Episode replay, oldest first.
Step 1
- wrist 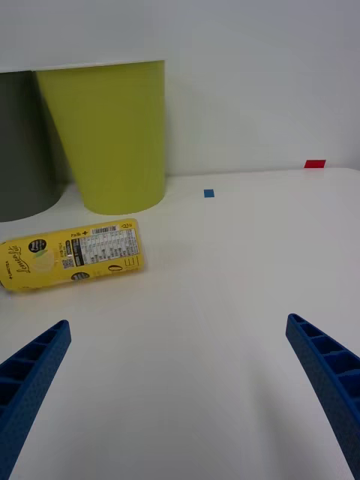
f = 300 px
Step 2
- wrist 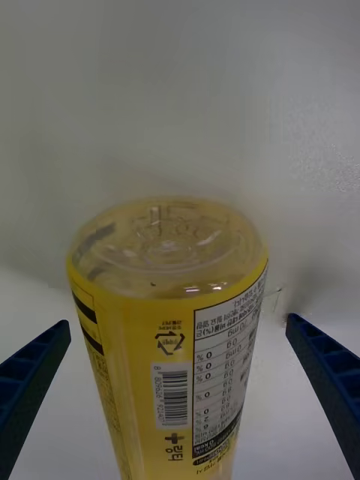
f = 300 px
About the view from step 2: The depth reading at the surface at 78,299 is 8cm.
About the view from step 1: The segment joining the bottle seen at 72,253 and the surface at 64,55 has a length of 42cm.
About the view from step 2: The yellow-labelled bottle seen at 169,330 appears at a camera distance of 7cm.
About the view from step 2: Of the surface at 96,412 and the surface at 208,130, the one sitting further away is the surface at 96,412.
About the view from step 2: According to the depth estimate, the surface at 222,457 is 12cm from the camera.
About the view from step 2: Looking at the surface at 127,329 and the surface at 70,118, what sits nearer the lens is the surface at 127,329.
